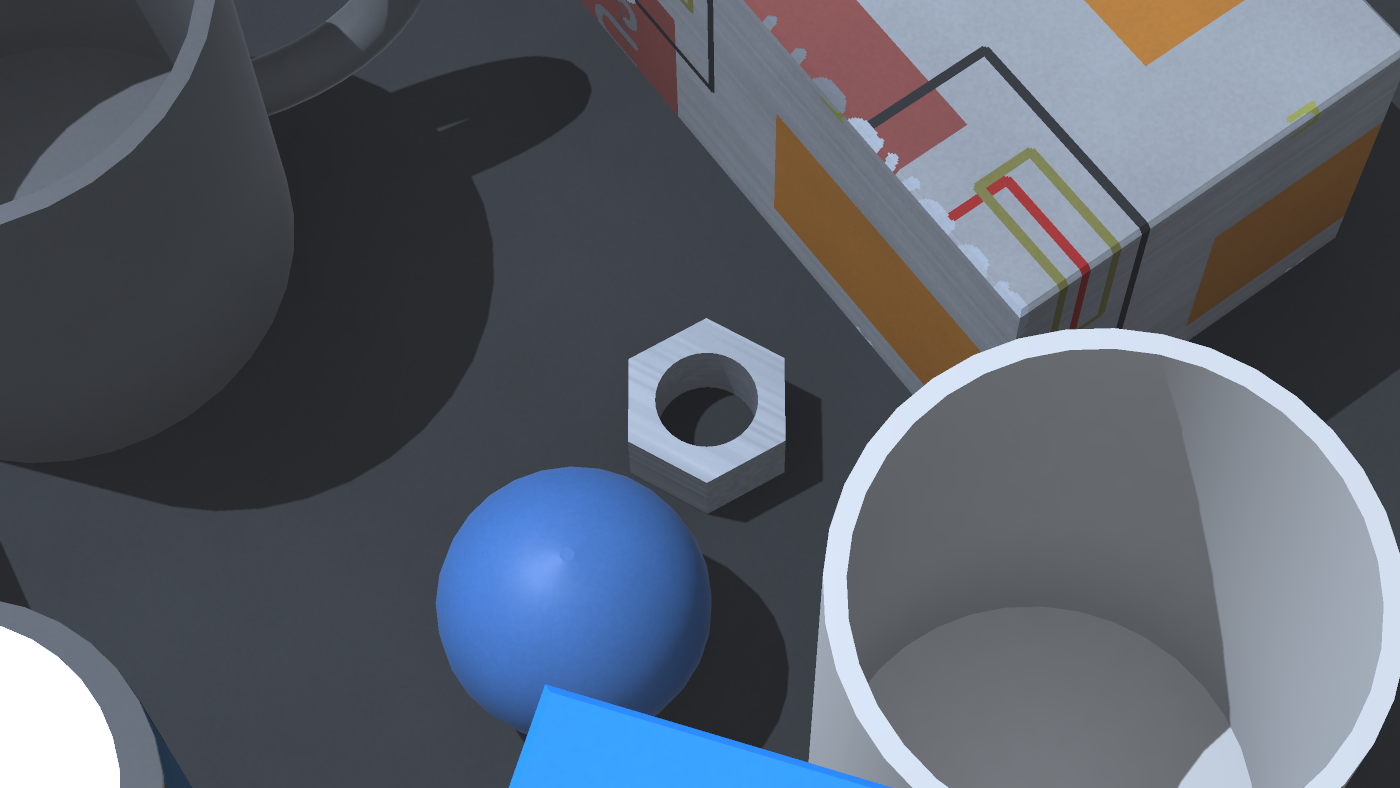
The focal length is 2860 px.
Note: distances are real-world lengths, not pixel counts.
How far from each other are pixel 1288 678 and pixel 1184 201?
7.2 centimetres

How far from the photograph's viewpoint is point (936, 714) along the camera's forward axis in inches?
17.91

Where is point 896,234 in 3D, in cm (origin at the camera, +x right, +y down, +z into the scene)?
(3.0, -2.5, 44.3)

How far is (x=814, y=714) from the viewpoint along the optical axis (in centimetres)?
40.3

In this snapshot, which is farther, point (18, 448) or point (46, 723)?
point (18, 448)

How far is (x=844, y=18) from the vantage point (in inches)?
17.27

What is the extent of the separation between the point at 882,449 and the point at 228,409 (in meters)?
0.15

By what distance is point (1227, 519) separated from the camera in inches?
15.96

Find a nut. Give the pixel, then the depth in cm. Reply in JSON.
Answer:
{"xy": [701, 367], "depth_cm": 47.6}

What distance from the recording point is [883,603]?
427mm

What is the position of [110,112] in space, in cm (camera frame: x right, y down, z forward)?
(-10.4, -4.9, 50.2)

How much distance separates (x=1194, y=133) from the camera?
1.410ft

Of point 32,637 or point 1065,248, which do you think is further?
point 1065,248

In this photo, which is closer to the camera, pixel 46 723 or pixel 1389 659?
pixel 46 723

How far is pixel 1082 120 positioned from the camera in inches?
16.96

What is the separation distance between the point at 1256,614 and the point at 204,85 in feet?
0.57

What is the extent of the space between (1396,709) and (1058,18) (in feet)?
0.41

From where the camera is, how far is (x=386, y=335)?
0.49 meters
